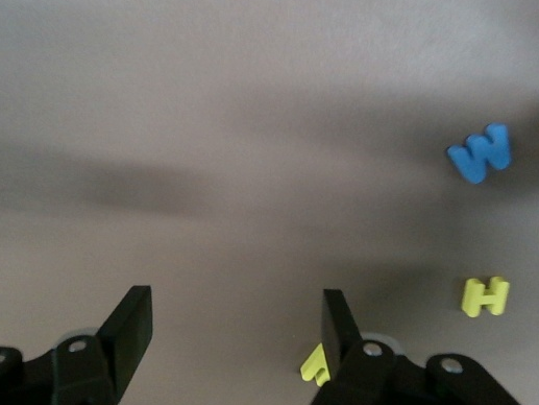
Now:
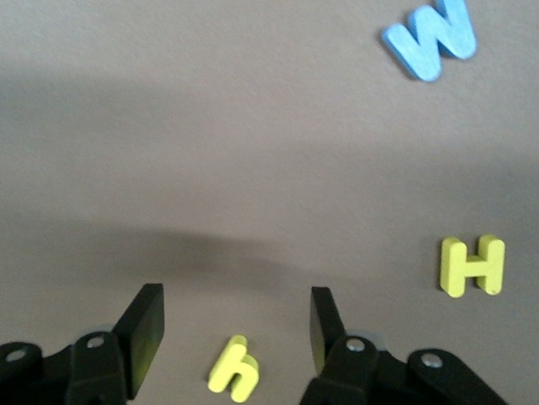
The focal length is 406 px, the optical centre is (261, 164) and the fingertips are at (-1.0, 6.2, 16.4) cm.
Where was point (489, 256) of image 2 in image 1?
[497, 291]
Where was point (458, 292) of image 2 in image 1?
[474, 314]
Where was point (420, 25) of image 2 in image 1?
[475, 149]
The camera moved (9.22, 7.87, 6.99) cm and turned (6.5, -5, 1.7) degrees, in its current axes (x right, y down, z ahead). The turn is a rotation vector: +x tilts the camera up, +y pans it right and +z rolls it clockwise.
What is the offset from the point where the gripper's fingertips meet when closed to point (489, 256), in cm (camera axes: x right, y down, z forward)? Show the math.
Same point in image 1: (497, 291)
Lens distortion: small
Without the rotation = (497, 291) rotated by (-6.5, 5, -1.7) degrees = (564, 345)
Disparity in y = 345 − 256 = 89 px
Pixels from centre = 345 − 164 = 181 px
Depth = (focal length × move down − pixels from centre × move ahead) / disparity = (406 × 7.87 − 181 × 6.99) / 89 = (3195.22 − 1265.19) / 89 = 1930.03 / 89 = 21.7 cm
Right of the camera = (x − centre x) × depth / focal length = (489 − 261) × 21.7 / 406 = 12.2 cm
Down from the camera = (y − centre y) × depth / focal length = (256 − 164) × 21.7 / 406 = 4.9 cm
From the fingertips = (right, down, depth) − fingertips = (12.2, 4.9, 21.7) − (-1.0, 6.2, 16.4) = (13.2, -1.3, 5.3) cm
Between the fingers? no
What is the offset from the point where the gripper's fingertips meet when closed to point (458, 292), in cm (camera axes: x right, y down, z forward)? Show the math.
Same point in image 1: (474, 314)
Lens distortion: small
Without the rotation = (474, 314) rotated by (-6.5, 5, -1.7) degrees = (540, 371)
Disparity in x = 540 − 458 = 82 px
Pixels from centre = 540 − 261 = 279 px
Depth = (focal length × move right − pixels from centre × move ahead) / disparity = (406 × 9.22 − 279 × 6.99) / 82 = (3743.32 − 1950.21) / 82 = 1793.11 / 82 = 21.9 cm
Right of the camera ≈ 10.7 cm
Down from the camera ≈ 7.0 cm
From the fingertips = (right, down, depth) − fingertips = (10.7, 7.0, 21.9) − (-1.0, 6.2, 16.4) = (11.7, 0.8, 5.5) cm
Between the fingers? no
